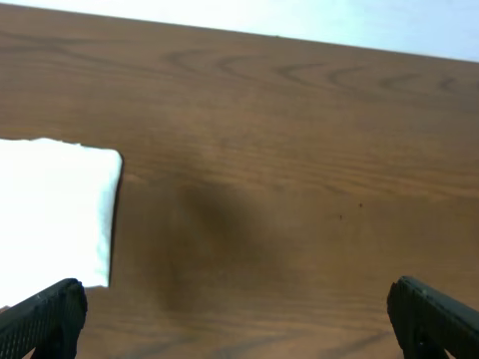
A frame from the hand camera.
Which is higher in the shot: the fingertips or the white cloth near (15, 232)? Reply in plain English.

The white cloth near (15, 232) is higher in the shot.

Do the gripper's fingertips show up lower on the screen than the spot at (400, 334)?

No.

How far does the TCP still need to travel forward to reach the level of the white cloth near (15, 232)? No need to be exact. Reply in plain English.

Approximately 0.20 m.

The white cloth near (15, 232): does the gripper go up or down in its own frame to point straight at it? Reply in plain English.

You'd move down.

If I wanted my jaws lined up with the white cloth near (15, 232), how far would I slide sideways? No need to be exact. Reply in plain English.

It comes to 0.23 m left.

